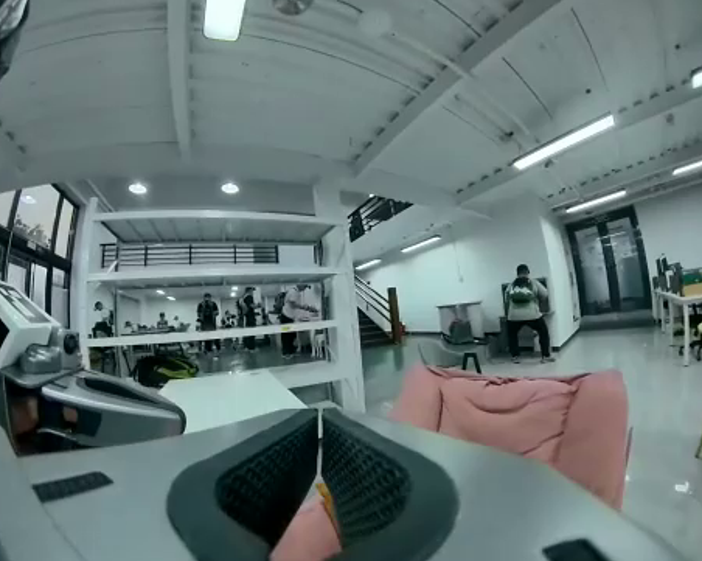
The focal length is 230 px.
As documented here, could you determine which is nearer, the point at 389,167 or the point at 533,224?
the point at 389,167

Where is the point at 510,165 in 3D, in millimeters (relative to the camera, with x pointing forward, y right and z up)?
(3062, 2387, 1711)

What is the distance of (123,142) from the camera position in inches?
61.62

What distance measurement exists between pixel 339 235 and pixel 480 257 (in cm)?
381.0

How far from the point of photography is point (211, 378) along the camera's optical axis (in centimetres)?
120.0

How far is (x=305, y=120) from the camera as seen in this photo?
207.7 cm

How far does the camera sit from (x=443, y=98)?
5.580 ft

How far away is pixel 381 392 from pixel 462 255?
361.7 cm

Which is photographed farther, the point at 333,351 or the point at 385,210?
the point at 385,210

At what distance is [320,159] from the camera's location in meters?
2.68

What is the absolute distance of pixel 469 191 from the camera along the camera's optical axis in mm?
3711

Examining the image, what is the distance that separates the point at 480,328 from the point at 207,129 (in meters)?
5.16

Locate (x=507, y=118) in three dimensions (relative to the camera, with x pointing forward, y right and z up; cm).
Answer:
(214.5, 176.0, 178.8)

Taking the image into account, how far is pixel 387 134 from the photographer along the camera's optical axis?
2292 millimetres

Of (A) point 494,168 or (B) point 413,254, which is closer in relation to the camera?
(A) point 494,168

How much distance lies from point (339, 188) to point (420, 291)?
3.90 meters

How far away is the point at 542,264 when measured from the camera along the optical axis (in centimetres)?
372.3
